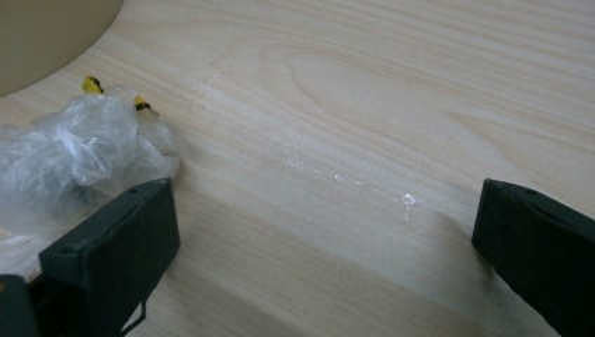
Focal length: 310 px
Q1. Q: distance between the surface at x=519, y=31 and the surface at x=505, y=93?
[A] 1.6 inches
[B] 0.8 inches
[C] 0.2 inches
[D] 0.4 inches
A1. A

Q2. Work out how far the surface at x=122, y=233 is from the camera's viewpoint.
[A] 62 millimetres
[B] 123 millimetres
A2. A

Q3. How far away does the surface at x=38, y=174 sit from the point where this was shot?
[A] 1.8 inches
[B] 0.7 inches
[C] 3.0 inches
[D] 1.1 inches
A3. C

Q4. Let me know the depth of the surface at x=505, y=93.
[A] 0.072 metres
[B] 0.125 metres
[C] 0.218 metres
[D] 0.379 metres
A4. B

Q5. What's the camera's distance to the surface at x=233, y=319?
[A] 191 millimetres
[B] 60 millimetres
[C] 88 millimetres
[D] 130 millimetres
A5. C

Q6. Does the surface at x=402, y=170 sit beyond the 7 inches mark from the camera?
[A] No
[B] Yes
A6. A

